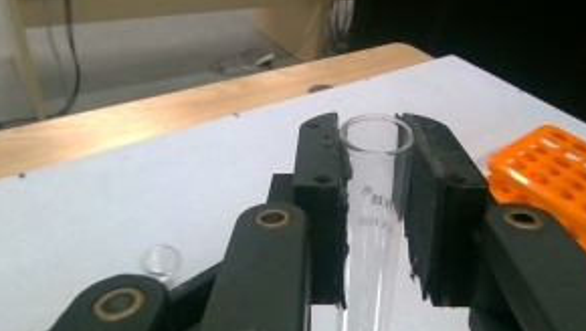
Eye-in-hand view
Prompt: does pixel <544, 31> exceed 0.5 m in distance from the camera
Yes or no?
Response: yes

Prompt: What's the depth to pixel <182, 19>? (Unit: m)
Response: 2.337 m

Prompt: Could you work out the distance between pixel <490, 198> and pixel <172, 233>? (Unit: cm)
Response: 29.2 cm

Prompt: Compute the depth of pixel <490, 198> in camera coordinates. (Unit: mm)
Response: 78 mm

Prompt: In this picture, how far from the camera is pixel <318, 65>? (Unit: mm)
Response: 638 mm

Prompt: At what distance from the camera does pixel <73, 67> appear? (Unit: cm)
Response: 153.4 cm

